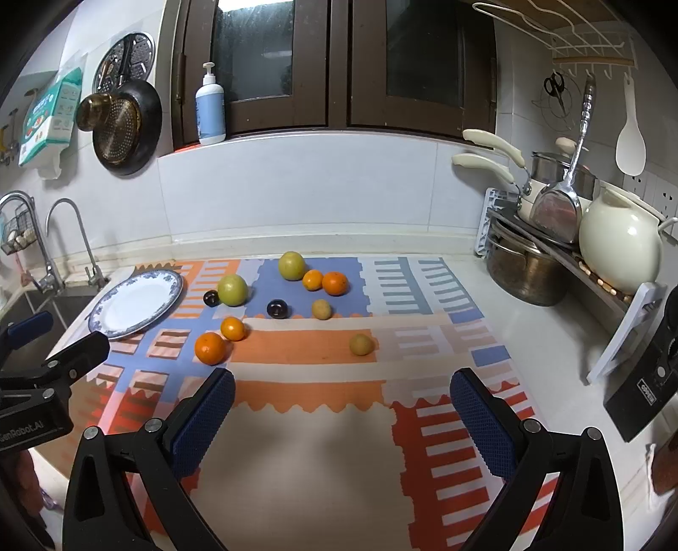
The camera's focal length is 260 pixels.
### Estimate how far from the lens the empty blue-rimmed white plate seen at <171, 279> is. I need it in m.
Approximately 0.433 m.

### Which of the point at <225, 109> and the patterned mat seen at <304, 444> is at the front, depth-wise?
The patterned mat seen at <304, 444>.

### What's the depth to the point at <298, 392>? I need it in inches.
Approximately 10.3 in.

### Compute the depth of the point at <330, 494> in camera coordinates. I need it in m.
Approximately 0.171 m.

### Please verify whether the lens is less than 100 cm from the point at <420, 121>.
Yes.

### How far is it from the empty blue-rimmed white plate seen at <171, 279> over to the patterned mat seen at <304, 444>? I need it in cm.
Approximately 40.8 cm.

